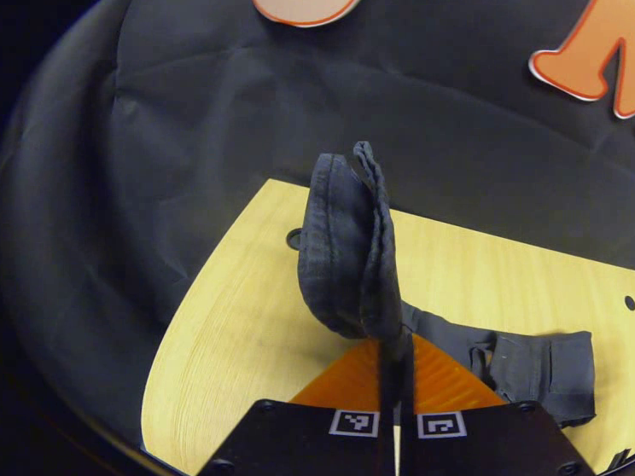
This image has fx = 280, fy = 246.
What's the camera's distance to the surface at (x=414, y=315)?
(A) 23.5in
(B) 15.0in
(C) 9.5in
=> B
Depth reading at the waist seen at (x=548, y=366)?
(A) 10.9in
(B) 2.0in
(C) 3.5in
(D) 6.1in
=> A
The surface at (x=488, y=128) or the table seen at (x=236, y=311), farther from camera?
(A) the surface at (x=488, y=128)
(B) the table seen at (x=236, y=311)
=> B
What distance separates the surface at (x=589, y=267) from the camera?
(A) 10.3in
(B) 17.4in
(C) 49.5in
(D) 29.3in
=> B
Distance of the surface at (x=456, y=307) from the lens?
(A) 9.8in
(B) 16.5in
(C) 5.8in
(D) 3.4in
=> B
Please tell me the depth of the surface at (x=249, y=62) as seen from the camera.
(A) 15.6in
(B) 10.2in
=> A
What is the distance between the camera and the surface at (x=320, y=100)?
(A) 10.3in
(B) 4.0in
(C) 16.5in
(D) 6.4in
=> C
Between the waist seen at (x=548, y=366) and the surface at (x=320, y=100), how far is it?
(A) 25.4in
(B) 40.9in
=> A
